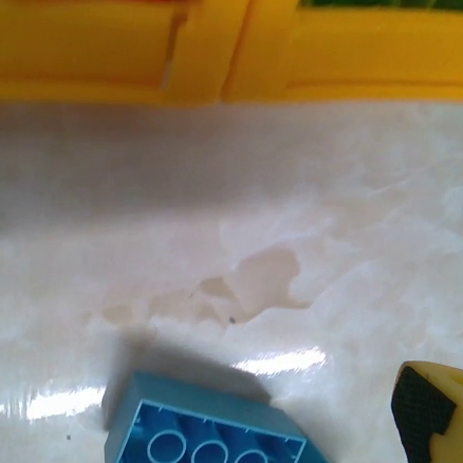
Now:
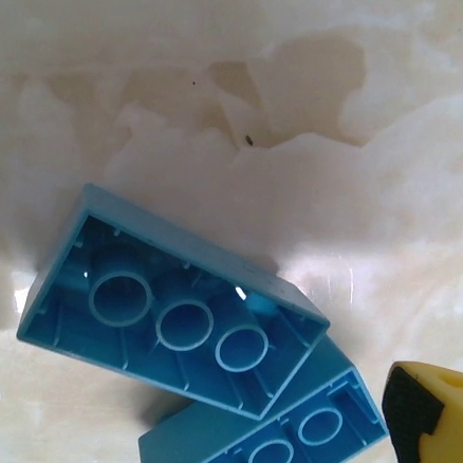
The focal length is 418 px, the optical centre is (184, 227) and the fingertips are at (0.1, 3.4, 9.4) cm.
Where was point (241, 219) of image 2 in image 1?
[238, 370]
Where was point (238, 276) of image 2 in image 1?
[241, 421]
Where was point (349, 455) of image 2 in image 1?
out of view
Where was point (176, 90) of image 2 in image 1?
[180, 301]
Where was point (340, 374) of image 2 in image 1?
out of view
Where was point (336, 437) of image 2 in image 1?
out of view
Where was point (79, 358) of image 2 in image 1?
out of view
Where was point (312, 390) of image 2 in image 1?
out of view
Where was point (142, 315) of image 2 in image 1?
[181, 456]
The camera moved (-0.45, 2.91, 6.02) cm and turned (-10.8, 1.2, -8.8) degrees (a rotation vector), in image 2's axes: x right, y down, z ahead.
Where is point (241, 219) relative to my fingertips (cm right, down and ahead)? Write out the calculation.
Match in image 1: (238, 370)
Lens distortion: small
Corrected for the turn = (238, 370) rotated by (10.8, -1.2, 8.8) degrees = (211, 292)
Shift in y = 292 − 219 = 73 px
Pixels from centre = 292 − 227 = 65 px
Depth = (focal length × move down − pixels from centre × move ahead) ÷ shift = (418 × 2.91 − 65 × 6.02) ÷ 73 = (1216.38 − 391.3) ÷ 73 = 825.08 ÷ 73 = 11.3 cm
Right of the camera = (x − centre x) × depth ÷ focal length = (241 − 184) × 11.3 ÷ 418 = 1.5 cm
Down from the camera = (y − centre y) × depth ÷ focal length = (219 − 227) × 11.3 ÷ 418 = -0.2 cm
Offset = (right, down, depth) − fingertips = (1.5, -0.2, 11.3) − (0.1, 3.4, 9.4) = (1.4, -3.6, 1.9) cm
If I closed now, would that point be between the fingertips? no
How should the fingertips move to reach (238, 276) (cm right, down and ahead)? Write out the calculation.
Match in image 1: (241, 421)
Lens distortion: small
Corrected for the turn = (241, 421) rotated by (10.8, -1.2, 8.8) degrees = (206, 337)
Shift in y = 337 − 276 = 61 px
Pixels from centre = 337 − 227 = 110 px
Depth = (focal length × move down − pixels from centre × move ahead) ÷ shift = (418 × 2.91 − 110 × 6.02) ÷ 61 = (1216.38 − 662.2) ÷ 61 = 554.18 ÷ 61 = 9.1 cm
Right of the camera = (x − centre x) × depth ÷ focal length = (238 − 184) × 9.1 ÷ 418 = 1.2 cm
Down from the camera = (y − centre y) × depth ÷ focal length = (276 − 227) × 9.1 ÷ 418 = 1.1 cm
Offset = (right, down, depth) − fingertips = (1.2, 1.1, 9.1) − (0.1, 3.4, 9.4) = (1.1, -2.3, -0.3) cm
If I closed now, would that point be between the fingertips? no
